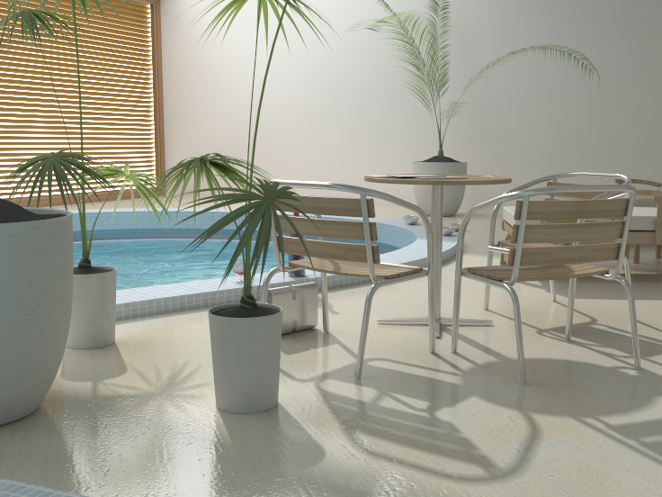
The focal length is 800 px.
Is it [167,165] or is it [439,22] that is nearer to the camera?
[439,22]

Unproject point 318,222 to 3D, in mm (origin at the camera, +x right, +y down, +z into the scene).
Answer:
(-47, -101, 3168)

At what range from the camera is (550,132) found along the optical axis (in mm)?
9792

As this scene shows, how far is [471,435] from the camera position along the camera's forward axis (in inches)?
95.2

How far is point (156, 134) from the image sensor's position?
1243cm

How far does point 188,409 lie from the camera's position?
268cm

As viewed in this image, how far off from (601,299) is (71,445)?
124 inches

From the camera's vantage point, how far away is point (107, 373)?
10.2 feet

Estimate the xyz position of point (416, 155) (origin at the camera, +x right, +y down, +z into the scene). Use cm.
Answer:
(115, -124, 1064)

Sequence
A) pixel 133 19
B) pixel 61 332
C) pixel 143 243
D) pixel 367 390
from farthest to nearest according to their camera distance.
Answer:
1. pixel 133 19
2. pixel 143 243
3. pixel 367 390
4. pixel 61 332

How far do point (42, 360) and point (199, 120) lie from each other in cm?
998

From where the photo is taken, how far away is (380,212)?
10056 mm

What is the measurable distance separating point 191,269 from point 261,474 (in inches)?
203

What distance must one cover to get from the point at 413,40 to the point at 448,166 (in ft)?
5.42

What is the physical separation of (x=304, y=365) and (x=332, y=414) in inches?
23.5

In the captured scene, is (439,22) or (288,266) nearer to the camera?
(288,266)

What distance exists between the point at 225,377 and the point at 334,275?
2272 mm

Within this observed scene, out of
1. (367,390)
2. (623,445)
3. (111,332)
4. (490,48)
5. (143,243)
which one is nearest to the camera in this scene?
(623,445)

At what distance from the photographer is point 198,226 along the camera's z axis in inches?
364

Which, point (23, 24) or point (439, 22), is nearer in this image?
point (23, 24)

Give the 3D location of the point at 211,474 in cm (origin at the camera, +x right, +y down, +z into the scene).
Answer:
(-32, 61, 215)

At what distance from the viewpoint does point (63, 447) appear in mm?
2358

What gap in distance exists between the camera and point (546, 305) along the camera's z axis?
4330 mm
